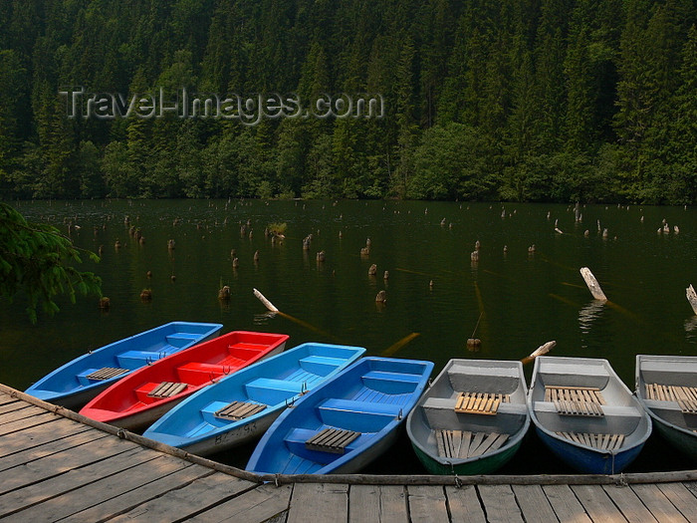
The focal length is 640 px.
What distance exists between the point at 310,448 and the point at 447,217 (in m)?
57.2

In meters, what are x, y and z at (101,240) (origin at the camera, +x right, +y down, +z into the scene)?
(-17.80, -1.50, 45.88)

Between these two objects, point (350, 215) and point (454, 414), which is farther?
point (350, 215)

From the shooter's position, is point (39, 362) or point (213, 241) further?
point (213, 241)

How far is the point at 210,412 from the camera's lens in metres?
11.3

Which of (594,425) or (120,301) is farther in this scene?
(120,301)

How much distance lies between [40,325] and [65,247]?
17.1m

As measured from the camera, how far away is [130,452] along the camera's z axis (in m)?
6.43

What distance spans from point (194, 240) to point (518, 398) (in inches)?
1456

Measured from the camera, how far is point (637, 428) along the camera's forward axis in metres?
10.4

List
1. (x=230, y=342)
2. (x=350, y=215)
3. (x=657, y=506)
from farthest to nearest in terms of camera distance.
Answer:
(x=350, y=215) → (x=230, y=342) → (x=657, y=506)

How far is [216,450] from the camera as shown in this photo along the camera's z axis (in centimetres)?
1009

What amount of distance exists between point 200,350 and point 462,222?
4746 centimetres

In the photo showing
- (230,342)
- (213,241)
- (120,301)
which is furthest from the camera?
(213,241)

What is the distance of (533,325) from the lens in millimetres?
21500

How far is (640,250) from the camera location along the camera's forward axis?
39688 millimetres

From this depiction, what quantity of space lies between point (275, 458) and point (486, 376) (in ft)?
17.8

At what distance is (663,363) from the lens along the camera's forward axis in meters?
13.6

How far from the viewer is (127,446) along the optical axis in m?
6.58

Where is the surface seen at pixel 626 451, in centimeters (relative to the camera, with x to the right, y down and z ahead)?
(400, 273, 916)

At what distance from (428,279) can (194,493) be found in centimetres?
2528

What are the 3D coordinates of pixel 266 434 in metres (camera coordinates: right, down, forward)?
(-1.23, 2.59, 9.54)

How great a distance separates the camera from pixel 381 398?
12773 mm
